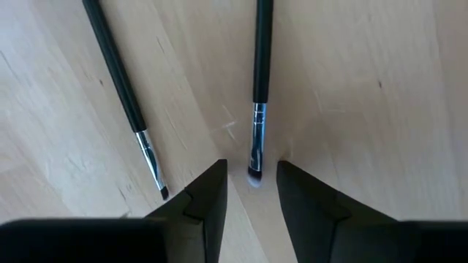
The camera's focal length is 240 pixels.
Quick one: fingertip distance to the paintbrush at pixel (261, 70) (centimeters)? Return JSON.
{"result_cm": 4.7}

